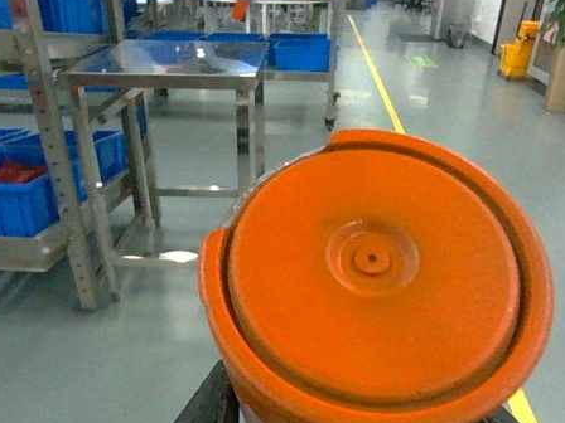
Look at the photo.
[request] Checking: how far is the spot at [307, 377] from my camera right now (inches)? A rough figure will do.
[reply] Close to 2 in.
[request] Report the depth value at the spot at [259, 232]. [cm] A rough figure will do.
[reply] Roughly 7 cm from the viewpoint.
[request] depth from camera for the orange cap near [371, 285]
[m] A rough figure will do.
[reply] That's 0.06 m.
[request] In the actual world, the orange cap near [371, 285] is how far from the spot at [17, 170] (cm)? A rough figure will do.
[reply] They're about 196 cm apart.
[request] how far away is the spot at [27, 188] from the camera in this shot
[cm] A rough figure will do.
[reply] About 140 cm from the camera.
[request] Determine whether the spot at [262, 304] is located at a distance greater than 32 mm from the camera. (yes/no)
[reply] Yes
